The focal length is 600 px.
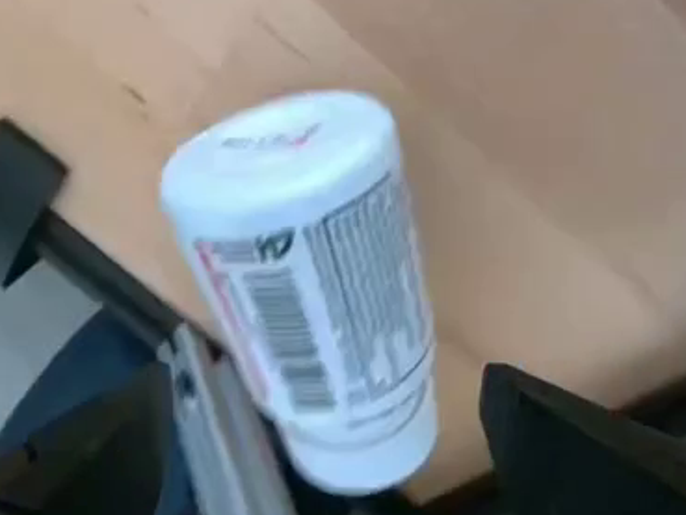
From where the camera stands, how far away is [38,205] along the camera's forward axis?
0.177 metres

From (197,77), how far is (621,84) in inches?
3.84

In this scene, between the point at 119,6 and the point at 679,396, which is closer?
the point at 119,6

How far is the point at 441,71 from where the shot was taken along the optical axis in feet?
0.465

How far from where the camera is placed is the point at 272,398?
14.3cm

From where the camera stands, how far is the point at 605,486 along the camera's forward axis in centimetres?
7.6

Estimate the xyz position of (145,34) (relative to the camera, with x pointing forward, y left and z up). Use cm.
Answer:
(14.8, 4.9, 5.6)

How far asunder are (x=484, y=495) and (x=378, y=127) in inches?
5.58

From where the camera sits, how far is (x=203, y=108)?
0.156 metres

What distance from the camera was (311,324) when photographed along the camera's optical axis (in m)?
0.127

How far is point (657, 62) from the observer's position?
0.134 metres

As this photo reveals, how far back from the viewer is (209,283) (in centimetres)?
12.6

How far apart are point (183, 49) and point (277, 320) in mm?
74

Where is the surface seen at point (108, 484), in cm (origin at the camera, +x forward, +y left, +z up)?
(7.3, 3.0, -2.9)

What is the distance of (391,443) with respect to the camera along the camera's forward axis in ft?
0.506

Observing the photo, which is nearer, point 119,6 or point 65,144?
point 119,6

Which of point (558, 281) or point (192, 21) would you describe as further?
point (558, 281)

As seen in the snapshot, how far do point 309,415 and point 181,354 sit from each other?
0.238 ft

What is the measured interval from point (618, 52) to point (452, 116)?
1.39 inches

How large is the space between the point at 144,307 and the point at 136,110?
0.227 feet

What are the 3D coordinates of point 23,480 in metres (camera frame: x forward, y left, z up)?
(0.060, 0.034, -0.024)
